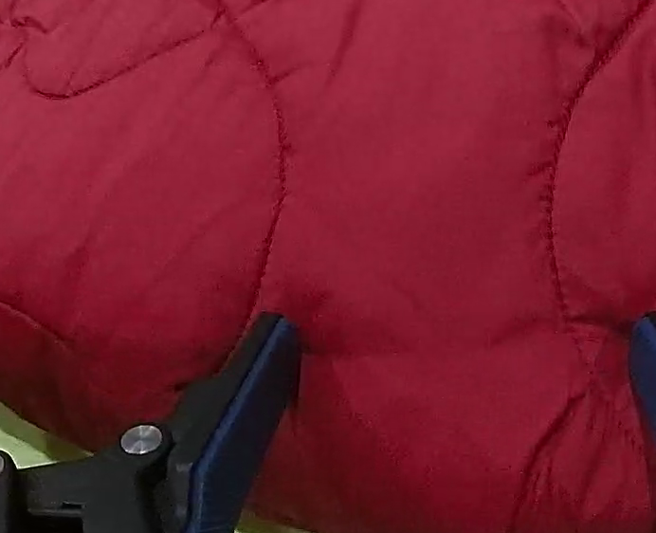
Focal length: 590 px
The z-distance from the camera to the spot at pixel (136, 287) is 14.0 cm.
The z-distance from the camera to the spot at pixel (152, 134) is 15.3 cm.
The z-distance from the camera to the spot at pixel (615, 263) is 10.5 cm.
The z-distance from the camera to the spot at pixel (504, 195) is 11.4 cm.
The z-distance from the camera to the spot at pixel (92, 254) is 14.7 cm.
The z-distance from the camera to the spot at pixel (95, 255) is 14.6 cm.
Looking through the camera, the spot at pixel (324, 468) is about 12.2 cm away.
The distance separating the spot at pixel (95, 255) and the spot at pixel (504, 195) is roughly 10.4 cm.
